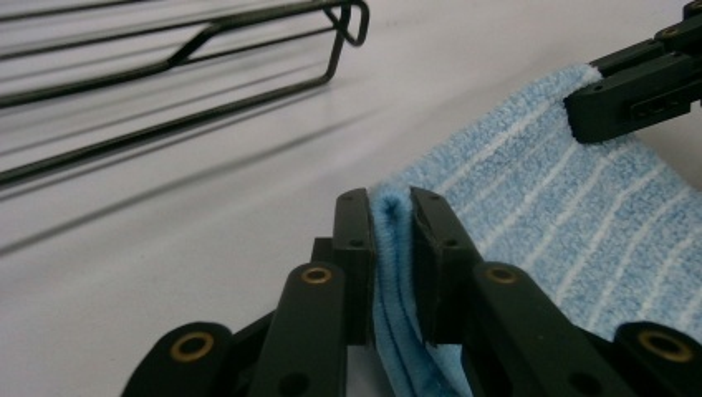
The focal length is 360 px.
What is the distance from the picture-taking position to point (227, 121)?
15.6cm

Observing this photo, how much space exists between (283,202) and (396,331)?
75mm

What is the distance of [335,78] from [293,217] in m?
0.08

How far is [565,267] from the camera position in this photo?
126 mm

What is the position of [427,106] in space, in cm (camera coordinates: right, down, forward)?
(4.0, -4.8, 18.8)

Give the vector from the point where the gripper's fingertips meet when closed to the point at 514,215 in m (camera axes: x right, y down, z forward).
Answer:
(0.048, -0.001, 0.014)

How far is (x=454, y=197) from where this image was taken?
0.12 m

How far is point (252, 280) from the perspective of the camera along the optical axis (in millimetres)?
126

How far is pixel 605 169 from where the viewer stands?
0.15m

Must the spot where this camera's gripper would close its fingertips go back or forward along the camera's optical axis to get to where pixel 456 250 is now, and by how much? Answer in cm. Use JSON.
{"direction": "back", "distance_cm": 4.2}

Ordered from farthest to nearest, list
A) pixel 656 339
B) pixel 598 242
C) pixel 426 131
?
pixel 426 131, pixel 598 242, pixel 656 339

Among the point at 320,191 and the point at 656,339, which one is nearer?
the point at 656,339

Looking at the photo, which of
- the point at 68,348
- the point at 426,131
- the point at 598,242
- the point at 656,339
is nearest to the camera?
the point at 656,339

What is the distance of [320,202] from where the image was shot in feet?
0.48

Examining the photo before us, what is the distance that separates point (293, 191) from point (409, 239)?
70 mm

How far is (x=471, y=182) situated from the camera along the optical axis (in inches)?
4.74

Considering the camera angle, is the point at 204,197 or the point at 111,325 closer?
the point at 111,325

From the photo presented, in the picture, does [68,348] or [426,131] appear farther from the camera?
[426,131]

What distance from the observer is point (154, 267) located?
0.12 metres

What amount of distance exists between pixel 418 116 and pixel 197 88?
0.11 metres

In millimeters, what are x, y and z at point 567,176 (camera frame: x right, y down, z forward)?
(87, -9, 145)

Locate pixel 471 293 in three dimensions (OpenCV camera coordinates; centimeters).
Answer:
(2.3, 1.8, 6.8)

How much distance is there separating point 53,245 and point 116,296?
0.03 m

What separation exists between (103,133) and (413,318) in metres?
0.14

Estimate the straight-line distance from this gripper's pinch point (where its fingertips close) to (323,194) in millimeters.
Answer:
42

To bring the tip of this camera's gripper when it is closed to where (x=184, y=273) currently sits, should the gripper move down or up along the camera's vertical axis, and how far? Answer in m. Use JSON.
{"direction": "down", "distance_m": 0.018}

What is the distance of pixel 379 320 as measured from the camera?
8.9 cm
